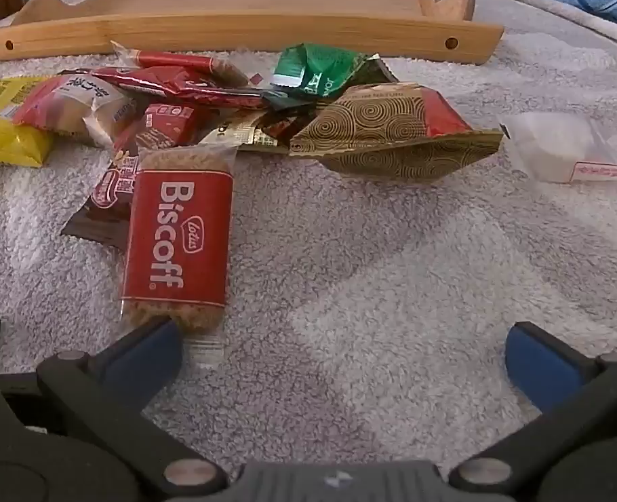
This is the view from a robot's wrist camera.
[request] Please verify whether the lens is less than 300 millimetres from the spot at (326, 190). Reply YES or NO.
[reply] YES
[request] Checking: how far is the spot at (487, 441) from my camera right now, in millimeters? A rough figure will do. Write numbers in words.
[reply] one hundred thirty millimetres
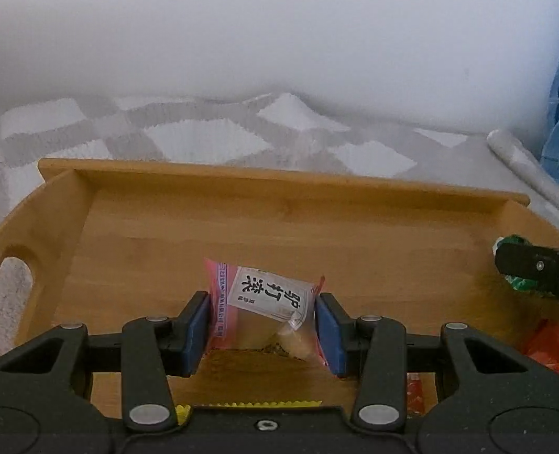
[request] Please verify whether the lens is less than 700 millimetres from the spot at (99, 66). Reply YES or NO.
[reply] YES
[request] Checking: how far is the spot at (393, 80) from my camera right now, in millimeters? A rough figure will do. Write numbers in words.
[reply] four hundred twenty-eight millimetres
